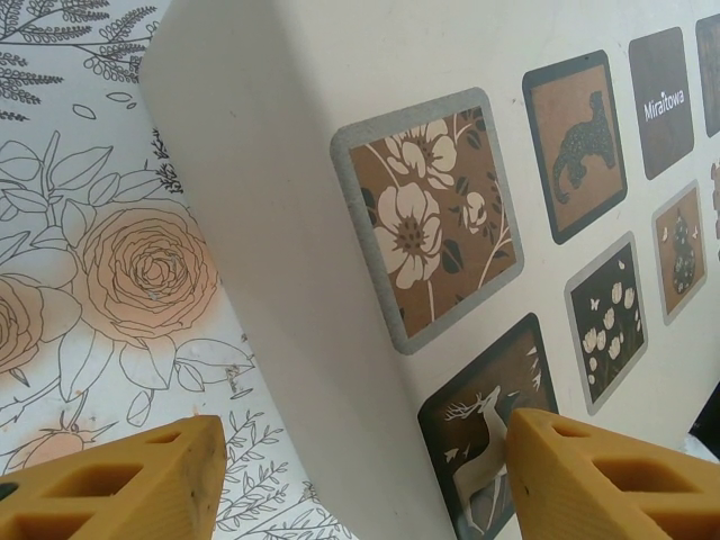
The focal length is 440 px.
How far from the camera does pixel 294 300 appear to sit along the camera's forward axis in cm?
10.0

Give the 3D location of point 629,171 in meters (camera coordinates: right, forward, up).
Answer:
(0.074, 0.118, 0.026)

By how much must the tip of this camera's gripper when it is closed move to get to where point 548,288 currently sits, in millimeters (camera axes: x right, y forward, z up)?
(41, 5, 31)

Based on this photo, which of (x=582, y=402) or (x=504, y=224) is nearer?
(x=504, y=224)

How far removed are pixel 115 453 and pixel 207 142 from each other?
0.218 ft

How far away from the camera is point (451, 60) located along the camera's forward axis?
0.08 metres

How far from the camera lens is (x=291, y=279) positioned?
0.10m

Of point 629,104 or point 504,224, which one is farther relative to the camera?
point 629,104

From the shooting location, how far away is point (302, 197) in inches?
3.09

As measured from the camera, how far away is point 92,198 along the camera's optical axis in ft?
0.39

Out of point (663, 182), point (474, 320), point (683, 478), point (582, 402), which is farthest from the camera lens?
point (663, 182)

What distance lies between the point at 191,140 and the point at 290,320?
0.05 m

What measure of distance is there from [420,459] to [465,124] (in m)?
0.06

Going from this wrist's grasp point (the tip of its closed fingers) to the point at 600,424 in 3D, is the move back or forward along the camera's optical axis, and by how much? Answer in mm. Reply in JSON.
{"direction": "forward", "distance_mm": 21}

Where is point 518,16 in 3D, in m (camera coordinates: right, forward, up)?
(0.033, 0.089, 0.052)

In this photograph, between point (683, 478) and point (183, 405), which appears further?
point (183, 405)

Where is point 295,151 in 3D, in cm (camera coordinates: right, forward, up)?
(-1.0, 7.4, 2.0)

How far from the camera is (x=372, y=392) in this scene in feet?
0.28

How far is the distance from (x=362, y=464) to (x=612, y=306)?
7.6 centimetres

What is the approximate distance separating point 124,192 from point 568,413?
13.1cm

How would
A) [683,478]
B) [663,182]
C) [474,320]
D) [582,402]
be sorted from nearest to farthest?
1. [683,478]
2. [474,320]
3. [582,402]
4. [663,182]

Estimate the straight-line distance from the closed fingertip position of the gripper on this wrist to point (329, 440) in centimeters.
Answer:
3.0

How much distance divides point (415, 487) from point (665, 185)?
0.11m

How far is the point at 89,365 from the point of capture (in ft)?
0.40

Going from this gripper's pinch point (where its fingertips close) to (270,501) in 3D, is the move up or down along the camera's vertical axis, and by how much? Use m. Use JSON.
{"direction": "down", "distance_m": 0.046}

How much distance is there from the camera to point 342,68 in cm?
6.7

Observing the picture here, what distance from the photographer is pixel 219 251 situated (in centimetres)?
12.8
